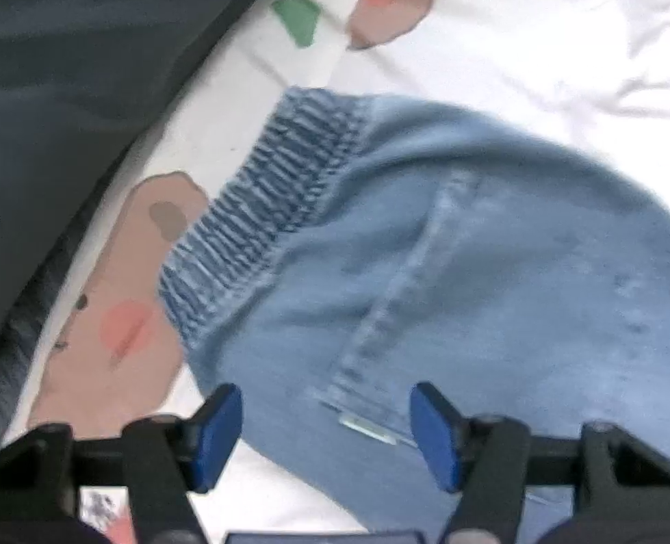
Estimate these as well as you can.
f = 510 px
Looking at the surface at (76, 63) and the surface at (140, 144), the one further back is the surface at (140, 144).
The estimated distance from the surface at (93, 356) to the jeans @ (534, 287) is 25.9 centimeters.
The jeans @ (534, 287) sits 24.5 centimeters from the camera.
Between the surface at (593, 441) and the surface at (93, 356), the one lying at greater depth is the surface at (93, 356).
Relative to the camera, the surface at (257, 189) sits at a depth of 24.8 centimeters.
